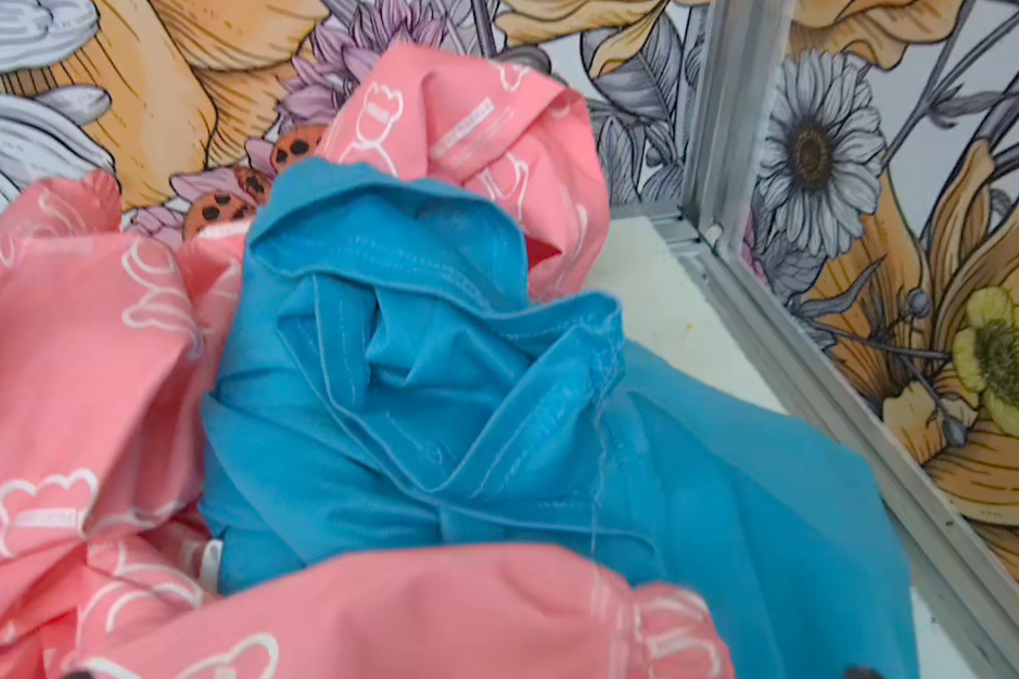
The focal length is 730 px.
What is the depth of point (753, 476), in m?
0.268
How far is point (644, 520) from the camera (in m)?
0.232
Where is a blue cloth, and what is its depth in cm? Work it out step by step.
Pixel: (417, 410)
Edge pixels: (228, 339), (914, 645)
Size in the image = √((914 - 228)² + (645 - 339)²) = 751 px
Real size ≈ 25.2 cm
Depth = focal length × real size / size in the image = 730 × 25.2 / 751 = 24.5 cm
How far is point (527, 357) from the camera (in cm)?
23.7
